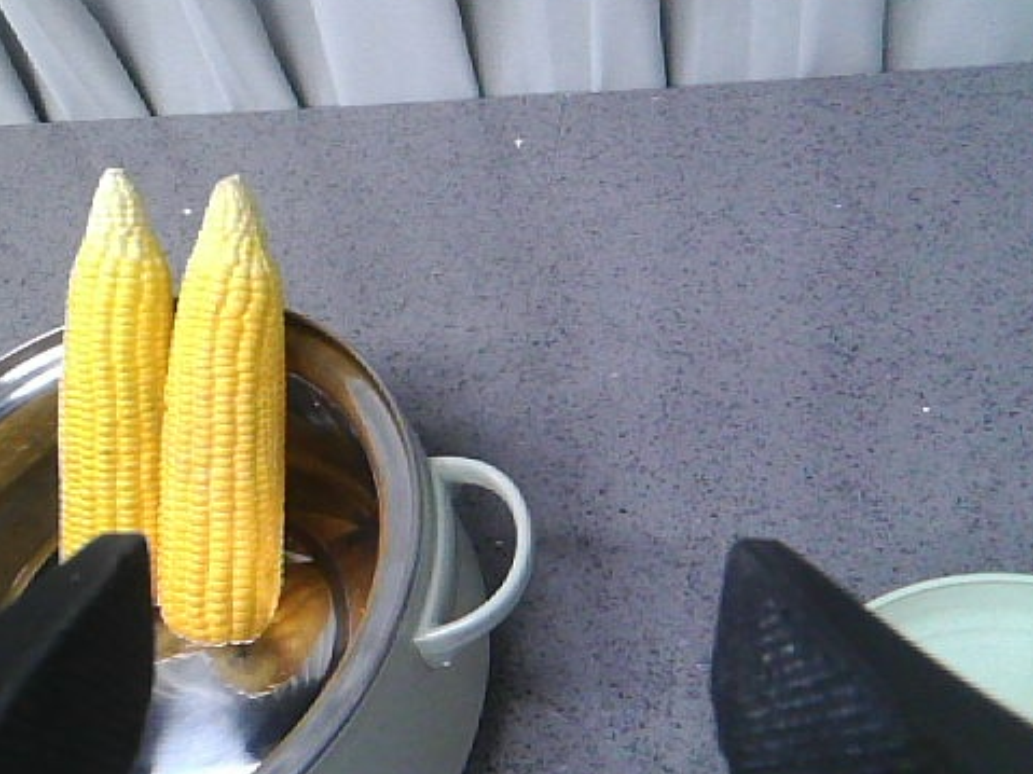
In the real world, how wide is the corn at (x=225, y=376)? About 4.5 cm across.
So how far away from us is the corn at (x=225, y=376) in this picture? Depth: 39.8 cm.
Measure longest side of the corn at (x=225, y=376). My estimate is 17.8 cm.
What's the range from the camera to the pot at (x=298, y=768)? Approximately 32.0 cm.
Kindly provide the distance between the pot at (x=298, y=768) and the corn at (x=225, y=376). The distance is about 14.4 cm.
